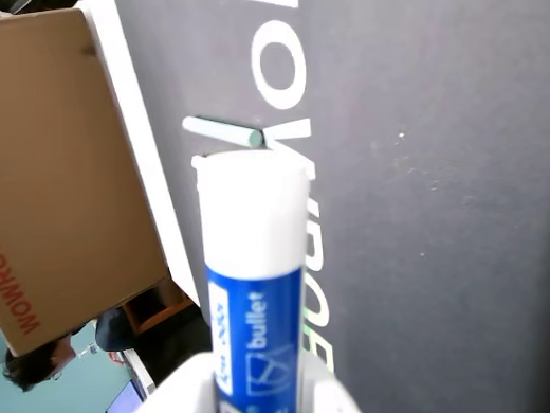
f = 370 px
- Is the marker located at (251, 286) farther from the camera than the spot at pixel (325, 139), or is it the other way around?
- The spot at pixel (325, 139).
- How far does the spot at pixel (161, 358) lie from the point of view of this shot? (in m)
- 1.721 m.
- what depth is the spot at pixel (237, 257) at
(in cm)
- 7.7 cm.
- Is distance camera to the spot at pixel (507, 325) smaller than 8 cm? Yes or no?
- No.
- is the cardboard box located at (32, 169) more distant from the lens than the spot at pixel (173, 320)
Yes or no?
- No.
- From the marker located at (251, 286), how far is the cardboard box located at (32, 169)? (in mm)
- 459 mm.
